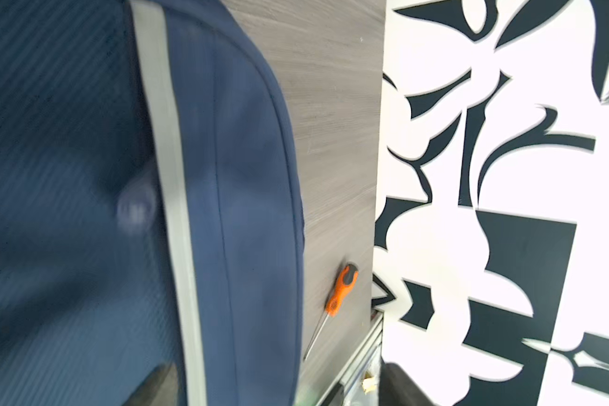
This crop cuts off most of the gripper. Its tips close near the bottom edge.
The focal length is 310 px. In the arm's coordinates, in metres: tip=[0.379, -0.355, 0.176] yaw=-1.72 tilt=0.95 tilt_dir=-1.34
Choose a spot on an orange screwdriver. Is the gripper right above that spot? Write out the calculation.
Orange screwdriver: at (341, 290)
Going straight down, the gripper lands at: (58, 272)
Error right in the picture: about 0.376 m
Error up in the picture: about -0.132 m
Picture right, in the arm's axes = (cos(yaw), sin(yaw)) = (cos(-1.72), sin(-1.72)) = (-0.149, -0.989)
Picture up, in the arm's axes = (-sin(yaw), cos(yaw)) = (0.989, -0.149)
Move = error right * picture right + error up * picture up = 0.376 * (-0.149, -0.989) + (-0.132) * (0.989, -0.149) = (-0.187, -0.352) m
New position = tip + move = (0.379, -0.355) + (-0.187, -0.352) = (0.192, -0.707) m
Distance to move = sqrt((-0.187)^2 + (-0.352)^2) = 0.399 m
Lined up (within 0.02 m)? 0.399 >= 0.02, so no
